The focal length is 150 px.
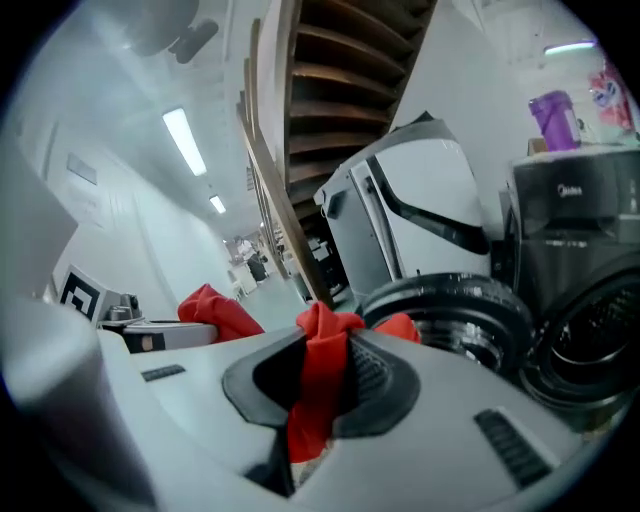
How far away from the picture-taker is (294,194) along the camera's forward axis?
1.502 metres

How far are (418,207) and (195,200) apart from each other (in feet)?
14.086

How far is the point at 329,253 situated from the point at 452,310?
1.621 m

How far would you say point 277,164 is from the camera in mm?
1194

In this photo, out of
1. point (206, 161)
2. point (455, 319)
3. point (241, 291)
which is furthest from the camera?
point (241, 291)

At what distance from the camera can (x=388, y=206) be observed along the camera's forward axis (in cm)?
48.7

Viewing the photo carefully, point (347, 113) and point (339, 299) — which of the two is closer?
point (347, 113)

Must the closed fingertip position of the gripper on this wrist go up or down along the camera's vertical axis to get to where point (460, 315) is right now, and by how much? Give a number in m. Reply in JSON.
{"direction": "down", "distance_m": 0.057}

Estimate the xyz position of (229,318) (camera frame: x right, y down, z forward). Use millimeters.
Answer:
(-118, 81, 163)

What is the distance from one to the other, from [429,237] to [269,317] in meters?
2.149

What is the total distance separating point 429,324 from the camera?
0.799ft

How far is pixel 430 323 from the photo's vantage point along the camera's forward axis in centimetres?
24.2

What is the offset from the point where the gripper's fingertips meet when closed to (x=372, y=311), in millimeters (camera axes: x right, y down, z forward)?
(119, 81, 223)

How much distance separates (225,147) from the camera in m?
1.867

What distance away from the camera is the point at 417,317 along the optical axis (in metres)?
0.256

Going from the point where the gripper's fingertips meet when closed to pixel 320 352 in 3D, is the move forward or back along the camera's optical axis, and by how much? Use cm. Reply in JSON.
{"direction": "back", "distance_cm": 2.2}

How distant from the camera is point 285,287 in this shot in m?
2.890

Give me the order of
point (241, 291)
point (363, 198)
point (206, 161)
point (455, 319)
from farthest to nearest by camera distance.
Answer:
point (241, 291), point (206, 161), point (363, 198), point (455, 319)

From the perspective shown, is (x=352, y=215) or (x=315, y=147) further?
(x=315, y=147)

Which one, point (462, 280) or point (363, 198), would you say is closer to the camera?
point (462, 280)

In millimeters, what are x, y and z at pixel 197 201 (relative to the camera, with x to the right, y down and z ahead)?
(-3098, -1280, 2960)

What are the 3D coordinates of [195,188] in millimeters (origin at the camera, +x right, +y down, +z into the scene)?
(-2667, -1354, 2436)

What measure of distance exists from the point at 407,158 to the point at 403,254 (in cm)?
32.2

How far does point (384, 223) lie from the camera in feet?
1.708

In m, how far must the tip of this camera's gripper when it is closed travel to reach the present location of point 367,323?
0.295

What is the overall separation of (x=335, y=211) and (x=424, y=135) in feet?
1.469

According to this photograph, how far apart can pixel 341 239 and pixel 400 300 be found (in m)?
0.492
